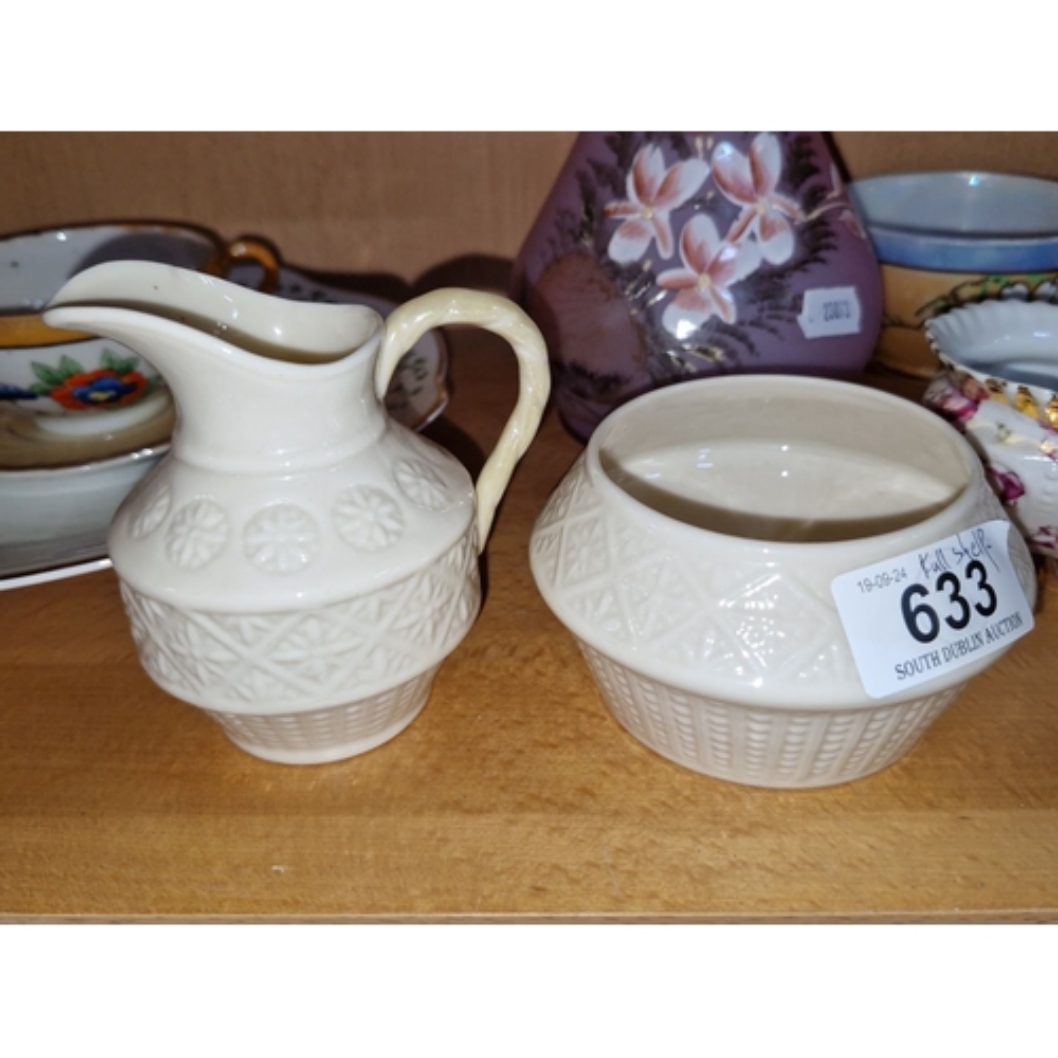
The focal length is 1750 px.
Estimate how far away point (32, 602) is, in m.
0.451
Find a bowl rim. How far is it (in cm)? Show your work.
Position in the image: (783, 544)
Edge pixels: (585, 455), (974, 481)
Span in the image = sqrt((974 - 585)**2 + (481 - 455)**2) = 390 px
True span ~ 8.1 cm
Distance from the camera = focal length * true span / span in the image = 1750 * 8.1 / 390 = 36.3 cm
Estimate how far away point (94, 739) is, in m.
0.401
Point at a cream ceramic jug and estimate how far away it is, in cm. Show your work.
Position in the image: (299, 504)
Edge pixels: (252, 293), (350, 754)
Span in the image = sqrt((350 - 252)**2 + (754 - 293)**2) = 471 px
True span ~ 9.7 cm
Distance from the camera = focal length * true span / span in the image = 1750 * 9.7 / 471 = 36.0 cm
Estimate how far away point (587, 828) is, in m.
0.375
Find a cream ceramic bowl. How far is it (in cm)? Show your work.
Position in the image: (756, 568)
Edge pixels: (612, 712), (917, 407)
Span in the image = sqrt((917 - 612)**2 + (712 - 407)**2) = 431 px
True span ~ 9.2 cm
Distance from the camera = focal length * true span / span in the image = 1750 * 9.2 / 431 = 37.4 cm
